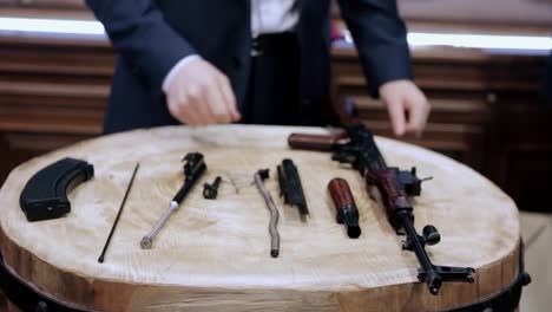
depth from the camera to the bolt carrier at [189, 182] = 2634 mm
